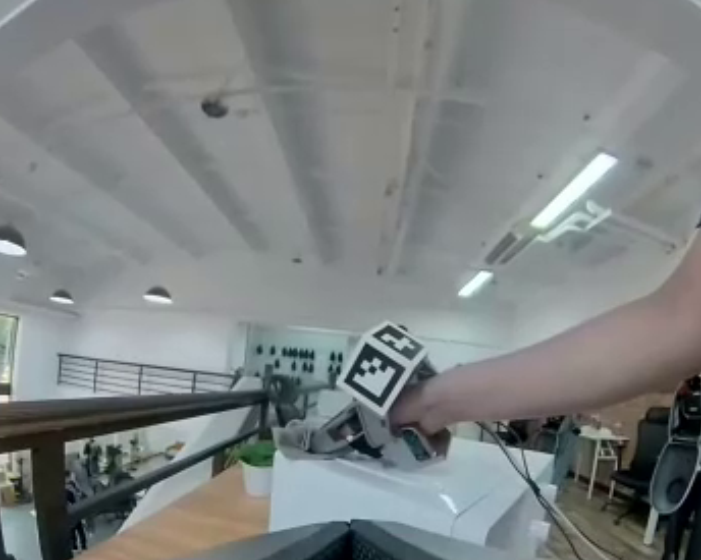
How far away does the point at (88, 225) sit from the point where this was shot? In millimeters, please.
About 5103 mm
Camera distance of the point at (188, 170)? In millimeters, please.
About 3999 mm
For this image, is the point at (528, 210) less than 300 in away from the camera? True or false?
True
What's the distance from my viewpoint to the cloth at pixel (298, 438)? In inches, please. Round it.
About 15 in
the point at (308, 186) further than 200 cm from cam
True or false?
True
